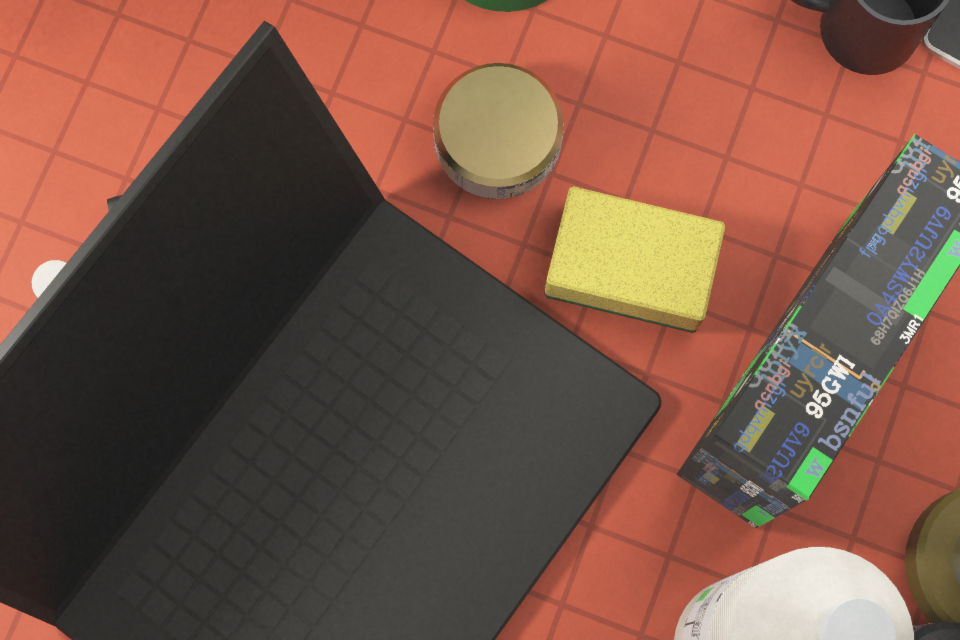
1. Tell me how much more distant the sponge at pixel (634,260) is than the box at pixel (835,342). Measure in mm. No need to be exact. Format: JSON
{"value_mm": 143}
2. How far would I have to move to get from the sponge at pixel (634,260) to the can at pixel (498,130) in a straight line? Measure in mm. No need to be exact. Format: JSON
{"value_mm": 123}
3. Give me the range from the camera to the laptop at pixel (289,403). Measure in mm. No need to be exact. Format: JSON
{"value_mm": 1019}
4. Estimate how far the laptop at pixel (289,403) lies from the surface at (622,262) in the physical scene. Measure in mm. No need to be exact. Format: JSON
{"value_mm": 229}
